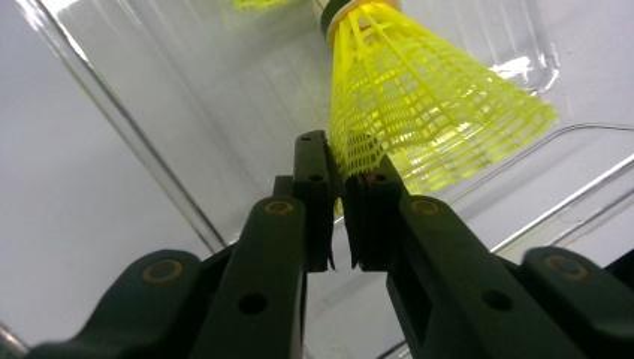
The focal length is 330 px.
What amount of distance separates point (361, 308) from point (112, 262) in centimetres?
11.8

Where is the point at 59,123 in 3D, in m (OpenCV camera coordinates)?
(-0.095, -0.021, 0.118)

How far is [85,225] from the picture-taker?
0.129m

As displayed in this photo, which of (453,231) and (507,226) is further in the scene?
(507,226)

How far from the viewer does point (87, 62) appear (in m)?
0.115

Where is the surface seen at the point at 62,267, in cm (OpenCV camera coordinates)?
(-10.4, 3.5, 13.1)

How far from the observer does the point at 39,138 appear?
118 millimetres

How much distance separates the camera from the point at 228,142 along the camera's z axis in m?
0.133

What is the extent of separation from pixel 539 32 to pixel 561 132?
0.174 ft

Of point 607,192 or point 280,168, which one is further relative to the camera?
point 607,192

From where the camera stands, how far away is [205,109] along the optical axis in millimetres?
128

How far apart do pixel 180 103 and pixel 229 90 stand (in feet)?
0.064

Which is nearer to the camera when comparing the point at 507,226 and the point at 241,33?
the point at 241,33

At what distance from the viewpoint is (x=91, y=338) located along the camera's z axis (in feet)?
0.153

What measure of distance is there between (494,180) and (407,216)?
115 mm

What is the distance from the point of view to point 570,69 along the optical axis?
0.159 m

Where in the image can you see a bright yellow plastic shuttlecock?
(417, 112)

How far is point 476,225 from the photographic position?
0.170 metres
